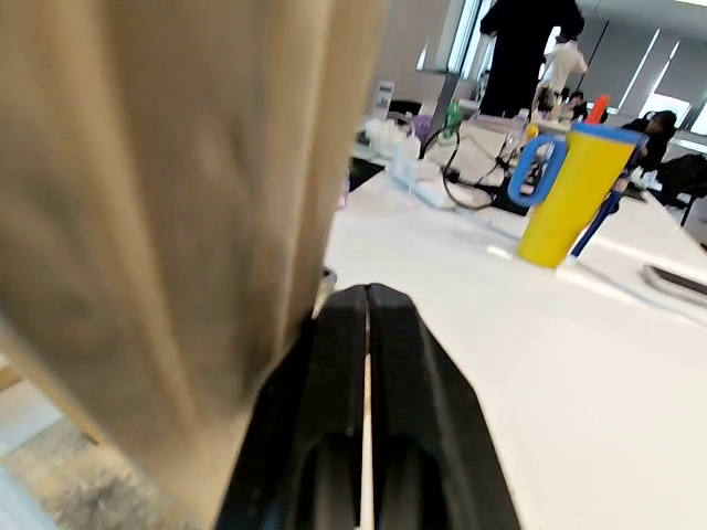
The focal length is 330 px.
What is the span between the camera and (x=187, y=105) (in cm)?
5.5

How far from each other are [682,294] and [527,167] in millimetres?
315

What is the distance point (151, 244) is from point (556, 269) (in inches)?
22.47

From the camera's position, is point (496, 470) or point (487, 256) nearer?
point (496, 470)

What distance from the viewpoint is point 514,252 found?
0.548 meters

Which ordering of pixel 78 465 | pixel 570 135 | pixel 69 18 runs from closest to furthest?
pixel 69 18 → pixel 78 465 → pixel 570 135

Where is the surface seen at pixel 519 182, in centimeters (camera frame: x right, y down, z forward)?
(22.8, -14.0, 47.5)

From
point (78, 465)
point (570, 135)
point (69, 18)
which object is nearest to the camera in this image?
point (69, 18)

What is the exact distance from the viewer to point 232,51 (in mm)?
54

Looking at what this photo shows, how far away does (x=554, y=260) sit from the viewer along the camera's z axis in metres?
0.506

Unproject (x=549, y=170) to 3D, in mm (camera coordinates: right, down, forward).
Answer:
(263, -153, 462)

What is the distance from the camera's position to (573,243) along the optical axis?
0.497 meters

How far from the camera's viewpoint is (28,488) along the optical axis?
17.4cm

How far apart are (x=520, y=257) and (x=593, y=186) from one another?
0.137m

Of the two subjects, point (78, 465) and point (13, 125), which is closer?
point (13, 125)

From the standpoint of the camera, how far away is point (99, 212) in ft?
0.187

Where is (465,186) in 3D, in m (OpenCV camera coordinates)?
(0.244, -0.218, 0.762)

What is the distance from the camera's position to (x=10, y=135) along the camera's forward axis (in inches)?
1.82

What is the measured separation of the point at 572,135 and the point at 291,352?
0.523 meters

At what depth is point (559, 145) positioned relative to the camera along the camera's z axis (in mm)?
444

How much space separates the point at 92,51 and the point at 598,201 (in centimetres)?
54.5
